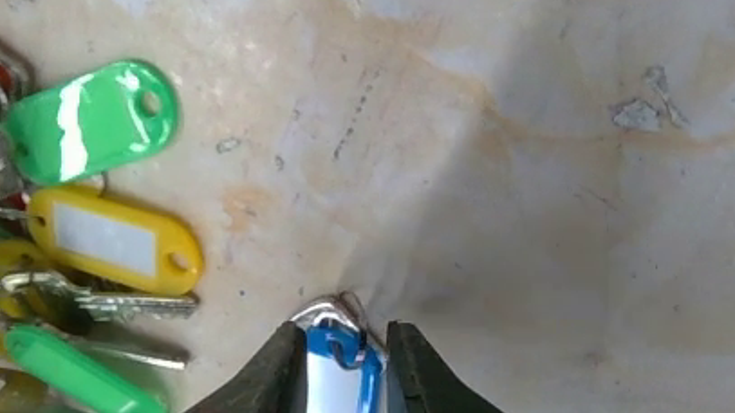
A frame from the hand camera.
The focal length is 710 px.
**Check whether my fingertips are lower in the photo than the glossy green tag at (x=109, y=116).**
Yes.

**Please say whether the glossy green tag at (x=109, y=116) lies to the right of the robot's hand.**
No

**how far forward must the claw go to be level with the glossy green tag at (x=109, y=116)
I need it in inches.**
2 in forward.

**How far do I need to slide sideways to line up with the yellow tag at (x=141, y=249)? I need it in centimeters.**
My estimate is 5 cm to the left.

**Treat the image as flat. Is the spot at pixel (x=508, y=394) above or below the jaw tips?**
In the image, the spot at pixel (x=508, y=394) is below the jaw tips.

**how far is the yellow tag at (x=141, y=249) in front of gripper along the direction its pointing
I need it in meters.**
About 0.03 m, forward only.

